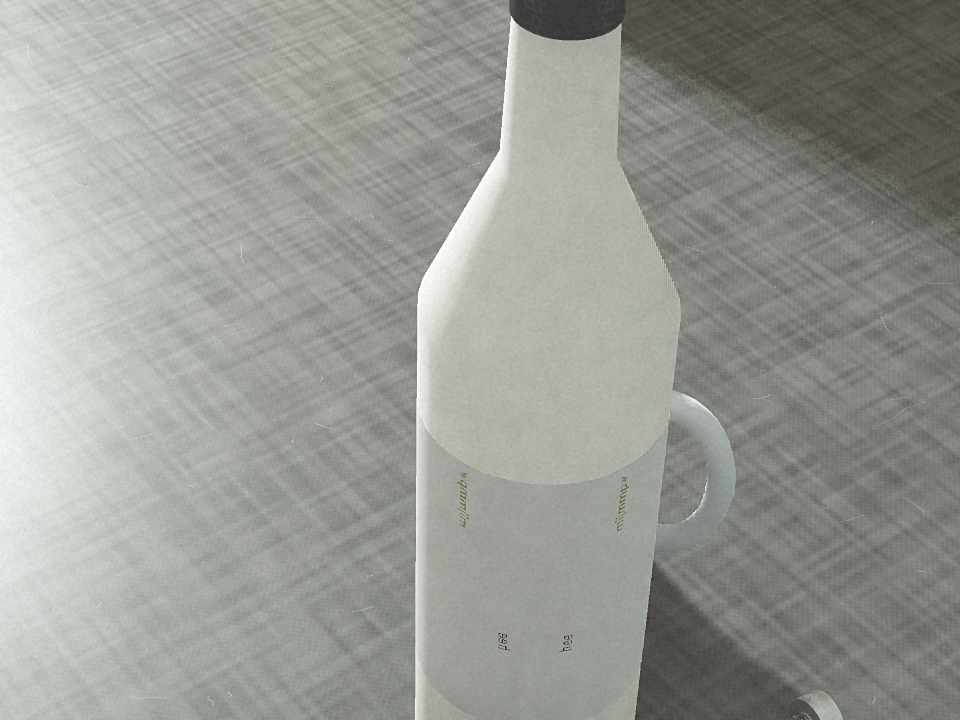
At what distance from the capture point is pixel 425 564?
64.8cm

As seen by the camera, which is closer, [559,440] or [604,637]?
[559,440]

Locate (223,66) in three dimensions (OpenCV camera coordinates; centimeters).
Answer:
(-12.6, -14.4, 102.3)

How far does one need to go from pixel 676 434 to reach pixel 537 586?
0.725 ft

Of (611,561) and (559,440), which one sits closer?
(559,440)

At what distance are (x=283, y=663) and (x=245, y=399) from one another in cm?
14.1

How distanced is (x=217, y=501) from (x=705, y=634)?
0.633 feet

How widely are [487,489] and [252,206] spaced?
369 millimetres

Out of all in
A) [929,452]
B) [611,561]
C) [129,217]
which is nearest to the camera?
[611,561]

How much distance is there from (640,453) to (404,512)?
20.9cm

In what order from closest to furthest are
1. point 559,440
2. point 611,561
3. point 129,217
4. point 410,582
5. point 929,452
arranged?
point 559,440 → point 611,561 → point 410,582 → point 929,452 → point 129,217

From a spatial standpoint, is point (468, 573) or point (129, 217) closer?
point (468, 573)

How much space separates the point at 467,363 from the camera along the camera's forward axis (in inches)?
22.67

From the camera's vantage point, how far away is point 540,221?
1.825ft

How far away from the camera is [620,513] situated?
0.613 metres

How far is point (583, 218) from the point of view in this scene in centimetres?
55.7

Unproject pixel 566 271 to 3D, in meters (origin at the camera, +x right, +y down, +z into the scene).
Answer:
(0.023, -0.024, 0.560)

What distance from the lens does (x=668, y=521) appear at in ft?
2.606

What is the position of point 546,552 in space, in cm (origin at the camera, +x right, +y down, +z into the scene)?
(2.0, 5.7, 61.3)

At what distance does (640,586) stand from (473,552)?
6.1 cm

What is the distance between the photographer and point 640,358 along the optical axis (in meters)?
0.577

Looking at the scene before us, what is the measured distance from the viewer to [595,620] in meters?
0.639

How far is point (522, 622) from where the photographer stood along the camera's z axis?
63.3 cm
